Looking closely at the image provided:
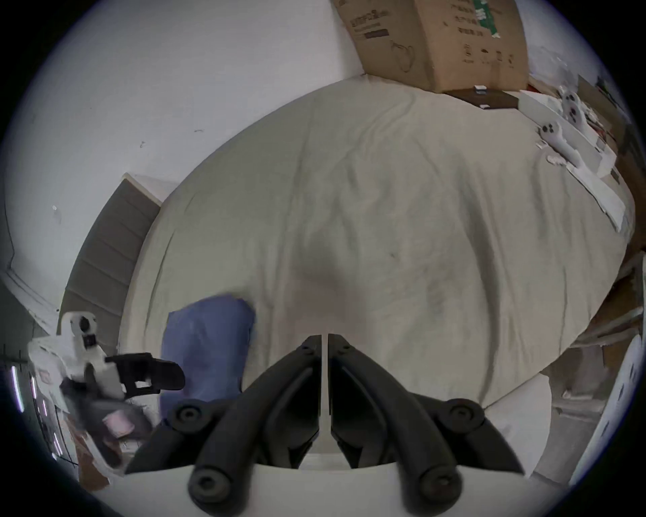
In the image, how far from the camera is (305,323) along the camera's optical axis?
19.4 centimetres

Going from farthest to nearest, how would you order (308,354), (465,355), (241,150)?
(241,150) > (465,355) > (308,354)

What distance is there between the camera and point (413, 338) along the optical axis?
0.147 meters

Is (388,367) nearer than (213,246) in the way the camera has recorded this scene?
Yes

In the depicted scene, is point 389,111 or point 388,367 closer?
point 388,367

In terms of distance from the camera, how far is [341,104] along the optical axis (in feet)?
1.491

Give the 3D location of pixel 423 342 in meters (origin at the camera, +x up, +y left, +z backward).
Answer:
(-0.073, -0.087, -0.142)

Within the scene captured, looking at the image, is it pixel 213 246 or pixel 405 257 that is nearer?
pixel 405 257

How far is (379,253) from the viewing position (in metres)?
0.198

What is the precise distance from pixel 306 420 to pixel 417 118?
46.8cm

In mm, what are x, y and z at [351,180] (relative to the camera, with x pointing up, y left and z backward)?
(117, -43, -268)

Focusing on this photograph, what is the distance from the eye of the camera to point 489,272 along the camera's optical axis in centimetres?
13.9

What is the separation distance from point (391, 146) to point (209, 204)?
1.539 ft

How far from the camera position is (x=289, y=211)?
0.288 meters

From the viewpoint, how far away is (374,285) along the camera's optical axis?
0.606ft

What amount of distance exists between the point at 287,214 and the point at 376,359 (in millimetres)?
233

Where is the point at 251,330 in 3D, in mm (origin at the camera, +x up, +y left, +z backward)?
(-89, 88, -217)

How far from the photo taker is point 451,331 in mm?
135

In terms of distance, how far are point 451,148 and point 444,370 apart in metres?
0.306

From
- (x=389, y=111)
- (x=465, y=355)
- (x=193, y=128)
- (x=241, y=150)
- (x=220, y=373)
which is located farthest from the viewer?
(x=193, y=128)

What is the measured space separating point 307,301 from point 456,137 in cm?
35.5

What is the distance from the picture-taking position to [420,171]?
8.95 inches

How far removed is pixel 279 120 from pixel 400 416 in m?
0.830
